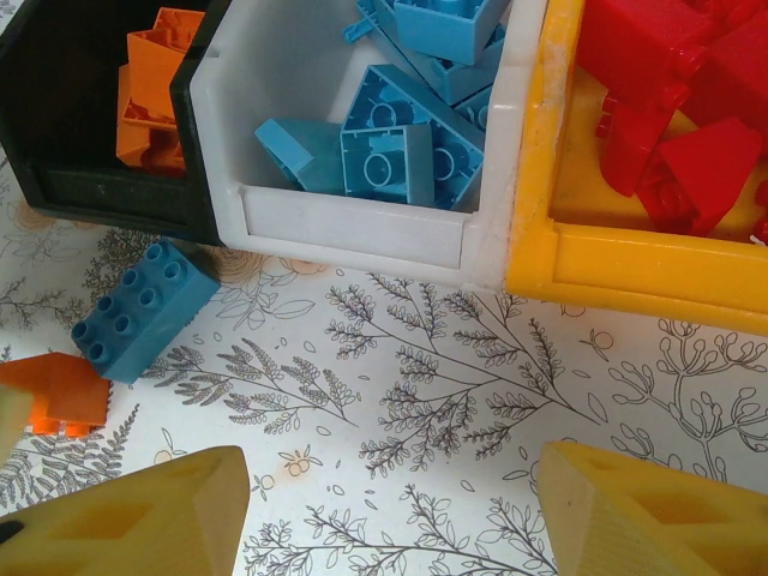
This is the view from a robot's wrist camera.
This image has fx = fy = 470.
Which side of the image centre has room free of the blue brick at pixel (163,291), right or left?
Right

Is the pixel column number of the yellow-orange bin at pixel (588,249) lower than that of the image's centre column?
No

